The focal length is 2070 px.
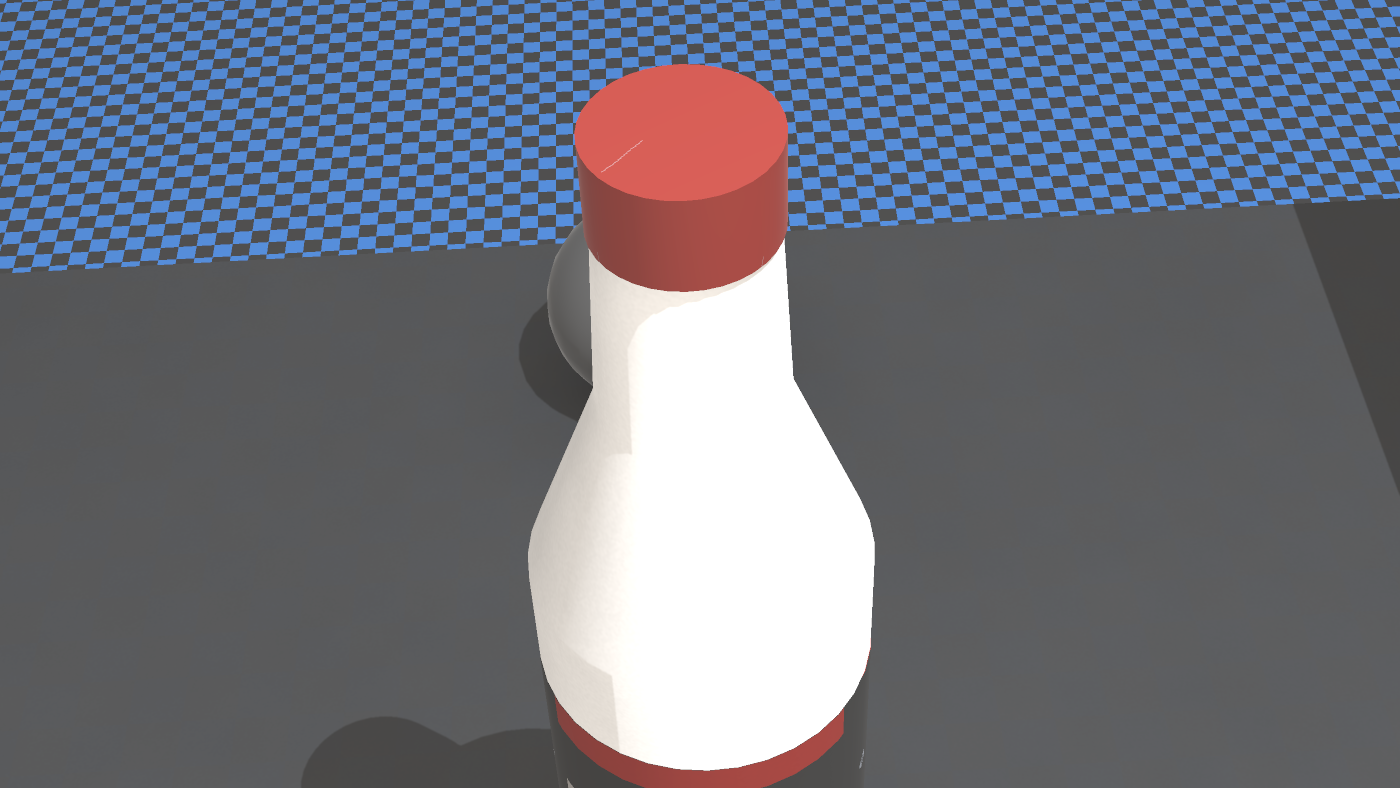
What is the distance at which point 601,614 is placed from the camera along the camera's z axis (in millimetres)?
336

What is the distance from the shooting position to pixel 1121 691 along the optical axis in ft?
1.641

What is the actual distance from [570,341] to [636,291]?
0.818 feet

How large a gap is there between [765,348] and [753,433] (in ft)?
0.053

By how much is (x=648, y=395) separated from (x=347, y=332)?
11.81 inches

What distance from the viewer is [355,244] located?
67.72 inches

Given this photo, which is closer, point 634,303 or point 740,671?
point 634,303

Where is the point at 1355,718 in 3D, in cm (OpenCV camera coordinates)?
(15.6, 7.7, 49.3)

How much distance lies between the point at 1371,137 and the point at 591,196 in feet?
5.286

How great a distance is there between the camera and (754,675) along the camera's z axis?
33.7cm

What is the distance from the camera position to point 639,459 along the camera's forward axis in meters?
0.320

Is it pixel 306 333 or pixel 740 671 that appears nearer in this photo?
pixel 740 671

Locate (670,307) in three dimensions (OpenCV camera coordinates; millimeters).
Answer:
(-4, -12, 295)

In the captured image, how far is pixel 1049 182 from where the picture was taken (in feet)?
5.731

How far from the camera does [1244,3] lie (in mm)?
1910

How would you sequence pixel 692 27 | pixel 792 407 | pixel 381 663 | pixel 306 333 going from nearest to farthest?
pixel 792 407 → pixel 381 663 → pixel 306 333 → pixel 692 27

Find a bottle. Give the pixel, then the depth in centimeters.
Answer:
(697, 472), 31.8 centimeters

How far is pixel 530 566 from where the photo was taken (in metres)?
0.354
